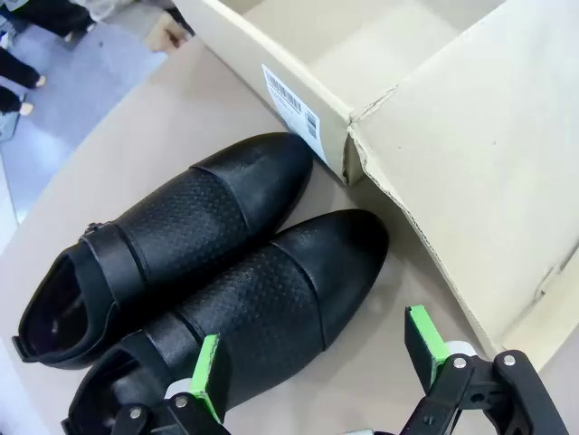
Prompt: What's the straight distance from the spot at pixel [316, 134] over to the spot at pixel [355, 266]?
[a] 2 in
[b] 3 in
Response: [b]

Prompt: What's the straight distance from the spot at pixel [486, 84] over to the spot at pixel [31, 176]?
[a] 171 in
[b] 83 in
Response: [b]

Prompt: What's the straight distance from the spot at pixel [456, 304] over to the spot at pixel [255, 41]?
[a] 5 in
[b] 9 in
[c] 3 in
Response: [b]

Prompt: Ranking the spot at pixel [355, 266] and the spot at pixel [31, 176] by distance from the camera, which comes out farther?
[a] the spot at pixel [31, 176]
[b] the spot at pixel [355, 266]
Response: [a]

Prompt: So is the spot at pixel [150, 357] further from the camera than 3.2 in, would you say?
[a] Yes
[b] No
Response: [a]

